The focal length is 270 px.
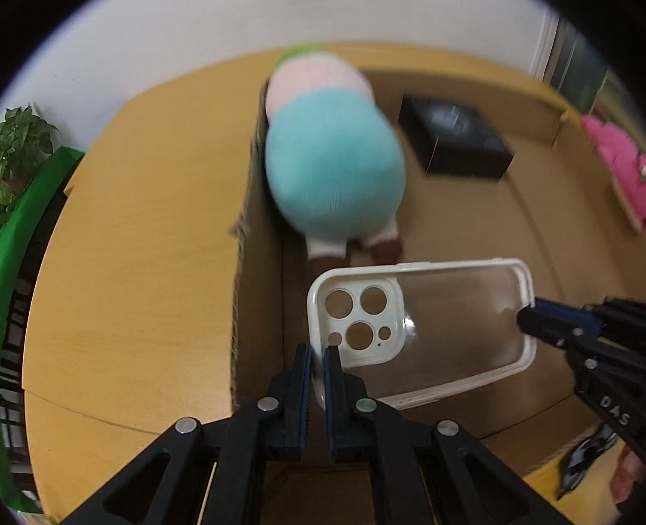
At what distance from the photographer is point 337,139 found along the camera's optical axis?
122 millimetres

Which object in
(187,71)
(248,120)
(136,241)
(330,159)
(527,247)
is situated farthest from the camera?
(187,71)

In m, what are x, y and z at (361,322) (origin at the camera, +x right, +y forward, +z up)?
(0.020, 0.132, -0.030)

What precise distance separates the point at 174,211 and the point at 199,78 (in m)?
0.445

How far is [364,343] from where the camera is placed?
134mm

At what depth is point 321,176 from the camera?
124mm

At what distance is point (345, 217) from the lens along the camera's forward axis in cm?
13.8

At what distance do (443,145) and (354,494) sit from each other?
0.887 ft

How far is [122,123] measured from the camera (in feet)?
1.333

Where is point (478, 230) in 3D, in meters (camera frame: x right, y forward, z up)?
(0.135, 0.200, 0.030)

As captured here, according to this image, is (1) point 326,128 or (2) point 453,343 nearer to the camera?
(1) point 326,128

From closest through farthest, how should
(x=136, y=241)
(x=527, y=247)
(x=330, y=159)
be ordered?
(x=330, y=159), (x=527, y=247), (x=136, y=241)

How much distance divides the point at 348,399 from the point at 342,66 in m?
0.213

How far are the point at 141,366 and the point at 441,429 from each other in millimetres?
218

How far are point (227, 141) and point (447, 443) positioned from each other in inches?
13.56

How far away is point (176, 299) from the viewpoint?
194mm

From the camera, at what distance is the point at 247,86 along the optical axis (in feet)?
1.230

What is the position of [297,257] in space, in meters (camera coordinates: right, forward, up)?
(-0.019, 0.195, 0.004)

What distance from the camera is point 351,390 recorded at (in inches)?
3.39

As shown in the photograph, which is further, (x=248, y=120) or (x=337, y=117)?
(x=248, y=120)

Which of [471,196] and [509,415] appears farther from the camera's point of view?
[471,196]

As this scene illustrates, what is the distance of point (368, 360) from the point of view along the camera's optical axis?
126 mm
